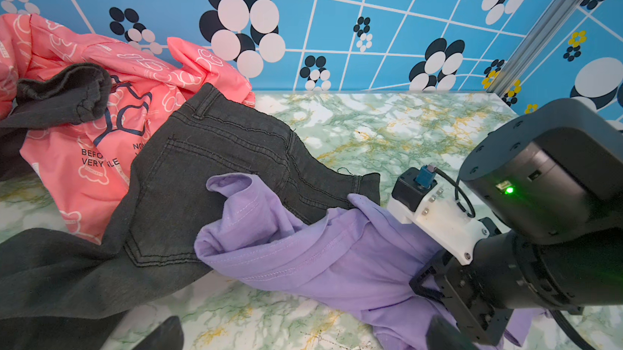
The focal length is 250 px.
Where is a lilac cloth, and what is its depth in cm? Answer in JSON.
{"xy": [348, 261], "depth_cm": 28.8}
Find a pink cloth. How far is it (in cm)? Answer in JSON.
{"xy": [81, 157], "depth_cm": 29.3}
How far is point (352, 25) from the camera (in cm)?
53.0
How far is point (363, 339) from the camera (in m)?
0.297
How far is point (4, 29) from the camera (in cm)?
32.7
